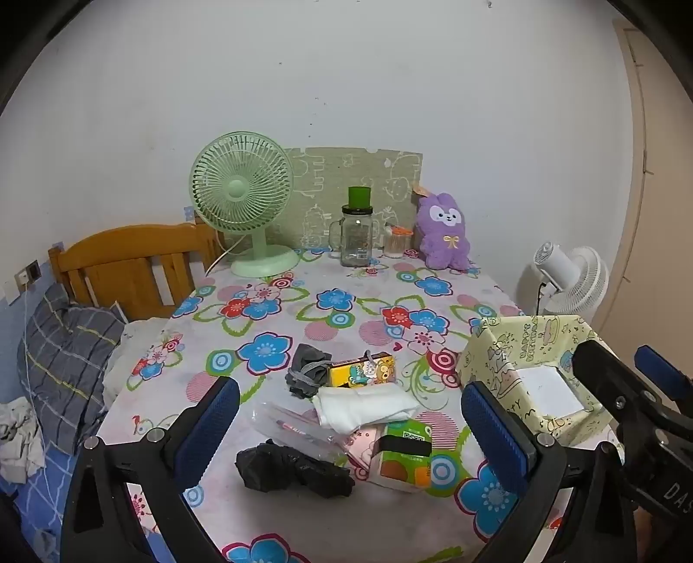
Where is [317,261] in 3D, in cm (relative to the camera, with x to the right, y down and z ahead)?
(-8.0, -10.3, 65.9)

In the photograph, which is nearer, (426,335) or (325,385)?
(325,385)

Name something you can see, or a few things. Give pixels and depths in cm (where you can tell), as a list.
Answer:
- green lid (359, 198): 56.0 cm
- crumpled black bag (295, 470): 19.1 cm
- purple plush rabbit (444, 230): 61.6 cm
- yellow cartoon pouch (363, 369): 28.3 cm
- clear plastic bag (295, 425)
- green tissue pack (407, 455): 20.8 cm

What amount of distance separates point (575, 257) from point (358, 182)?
0.750 metres

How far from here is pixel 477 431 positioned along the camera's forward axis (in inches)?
3.49

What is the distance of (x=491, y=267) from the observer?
808 millimetres

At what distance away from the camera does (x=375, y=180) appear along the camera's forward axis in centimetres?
66.1

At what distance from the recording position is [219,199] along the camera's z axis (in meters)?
0.441

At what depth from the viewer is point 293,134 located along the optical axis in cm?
58.0

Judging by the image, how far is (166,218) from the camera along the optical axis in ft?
2.115

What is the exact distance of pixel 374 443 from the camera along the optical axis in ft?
0.761

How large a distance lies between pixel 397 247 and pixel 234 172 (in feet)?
1.443

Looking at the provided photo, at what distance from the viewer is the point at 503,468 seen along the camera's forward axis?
0.210ft

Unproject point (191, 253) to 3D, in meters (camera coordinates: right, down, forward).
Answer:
(-0.484, -0.152, 0.707)

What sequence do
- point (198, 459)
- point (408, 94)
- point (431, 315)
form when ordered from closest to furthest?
point (198, 459)
point (431, 315)
point (408, 94)

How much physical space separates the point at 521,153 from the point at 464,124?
0.219 m

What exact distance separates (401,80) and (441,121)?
0.521 feet

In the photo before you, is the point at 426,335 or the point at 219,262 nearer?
the point at 426,335
